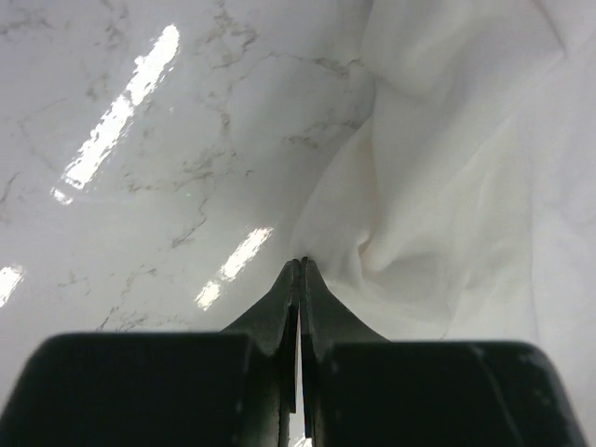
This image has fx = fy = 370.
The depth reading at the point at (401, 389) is 3.1 centimeters.
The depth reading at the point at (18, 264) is 15.9 centimeters.
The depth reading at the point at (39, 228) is 15.5 centimeters.
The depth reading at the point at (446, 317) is 22.0 centimeters.
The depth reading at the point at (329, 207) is 17.7 centimeters.
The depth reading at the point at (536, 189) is 19.8 centimeters.
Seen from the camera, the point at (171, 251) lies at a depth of 17.1 centimeters.
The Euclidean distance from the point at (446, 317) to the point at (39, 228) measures 21.7 centimeters.
